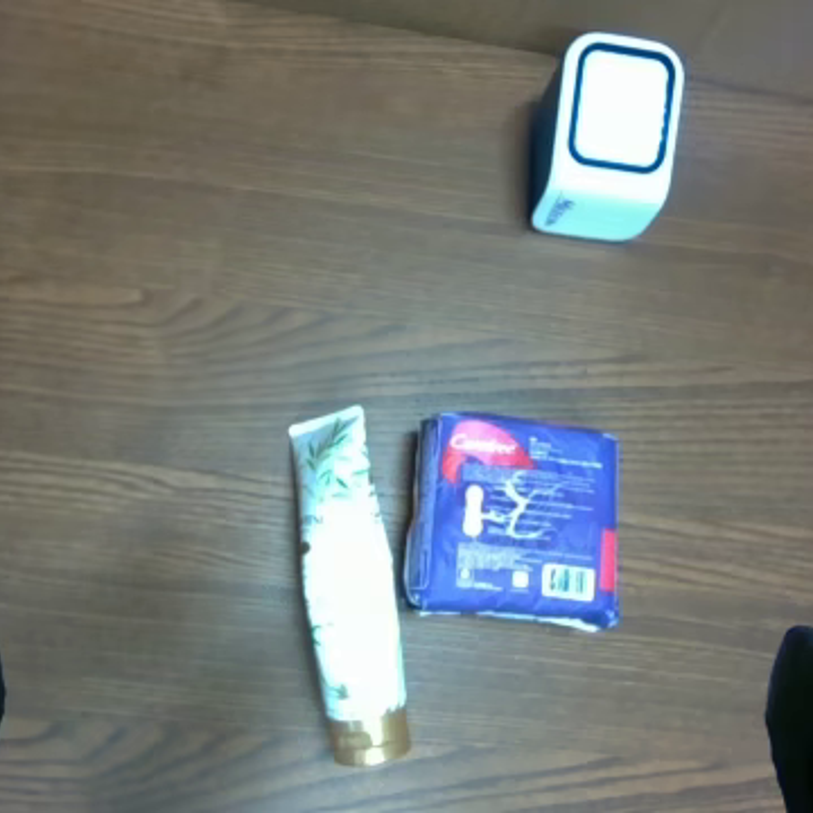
**Explaining to a person looking back at the camera: is the tube on their right or left relative to the tissue pack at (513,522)?**
Right.

**In a Ken Burns effect going from the tube to the tissue pack, does the view drift right or left?**
Right.

